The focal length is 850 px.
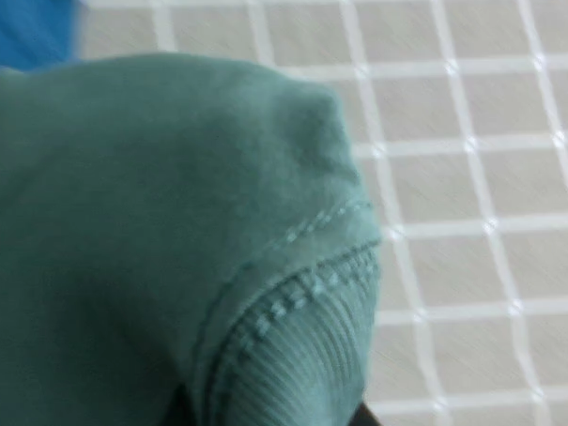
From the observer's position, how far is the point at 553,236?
0.43 m

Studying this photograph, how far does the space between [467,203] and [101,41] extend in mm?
193

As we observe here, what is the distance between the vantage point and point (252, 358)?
8.6 cm

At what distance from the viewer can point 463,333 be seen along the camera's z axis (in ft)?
1.33

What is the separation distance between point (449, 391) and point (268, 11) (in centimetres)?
20.2

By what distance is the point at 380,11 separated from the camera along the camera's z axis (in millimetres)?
436

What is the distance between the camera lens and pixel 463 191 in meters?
0.42

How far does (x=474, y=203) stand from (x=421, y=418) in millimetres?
108

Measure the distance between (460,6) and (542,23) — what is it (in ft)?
0.15

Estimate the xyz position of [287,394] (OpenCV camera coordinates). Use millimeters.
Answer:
(0, 18, 85)

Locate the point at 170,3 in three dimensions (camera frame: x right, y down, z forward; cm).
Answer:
(-5.5, -10.1, 41.0)

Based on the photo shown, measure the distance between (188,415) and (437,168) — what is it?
0.34m

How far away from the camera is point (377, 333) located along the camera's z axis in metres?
0.40

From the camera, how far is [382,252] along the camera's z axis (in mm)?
409

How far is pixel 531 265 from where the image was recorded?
423mm

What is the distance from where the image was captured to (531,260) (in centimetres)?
42.3

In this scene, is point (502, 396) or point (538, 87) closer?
point (502, 396)

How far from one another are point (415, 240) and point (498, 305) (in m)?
0.05

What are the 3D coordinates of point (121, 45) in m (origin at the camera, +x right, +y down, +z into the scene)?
(-0.077, -0.079, 0.400)
